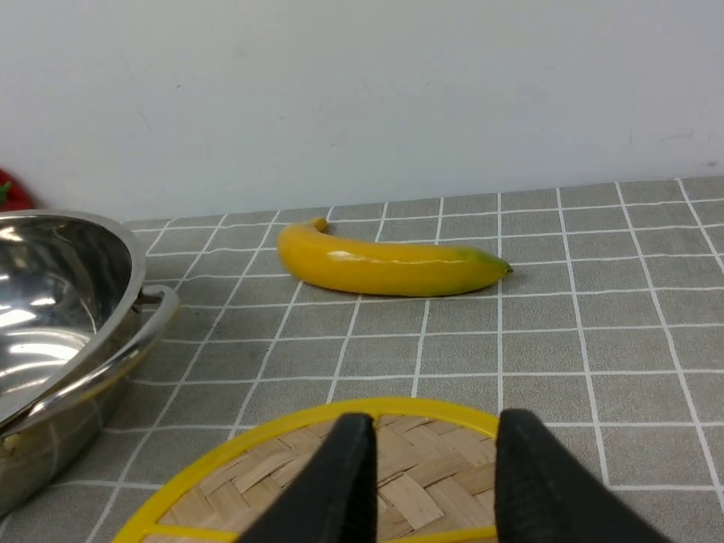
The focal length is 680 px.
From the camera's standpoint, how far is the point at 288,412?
36.9cm

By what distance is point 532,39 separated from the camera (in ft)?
1.610

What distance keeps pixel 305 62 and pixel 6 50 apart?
0.236 meters

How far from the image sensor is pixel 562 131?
525 millimetres

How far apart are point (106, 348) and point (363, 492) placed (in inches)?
9.92

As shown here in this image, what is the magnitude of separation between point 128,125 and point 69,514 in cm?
34.3

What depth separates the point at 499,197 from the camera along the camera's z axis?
54.6cm

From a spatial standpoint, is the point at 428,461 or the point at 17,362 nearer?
the point at 428,461

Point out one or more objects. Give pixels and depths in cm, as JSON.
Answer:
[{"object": "lid", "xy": [246, 472], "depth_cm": 30.2}]

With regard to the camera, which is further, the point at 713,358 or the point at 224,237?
the point at 224,237

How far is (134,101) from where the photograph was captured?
1.856ft

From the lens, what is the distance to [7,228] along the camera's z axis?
47.6 centimetres

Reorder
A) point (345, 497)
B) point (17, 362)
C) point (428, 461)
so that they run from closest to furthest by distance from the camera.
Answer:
point (345, 497)
point (428, 461)
point (17, 362)

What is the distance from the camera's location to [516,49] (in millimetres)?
496

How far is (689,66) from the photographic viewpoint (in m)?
0.485

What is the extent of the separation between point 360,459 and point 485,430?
219 millimetres

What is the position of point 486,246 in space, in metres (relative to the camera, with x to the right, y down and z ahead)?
(0.089, -0.017, 0.481)

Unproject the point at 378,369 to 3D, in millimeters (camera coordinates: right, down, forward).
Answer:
(10, 55, 386)
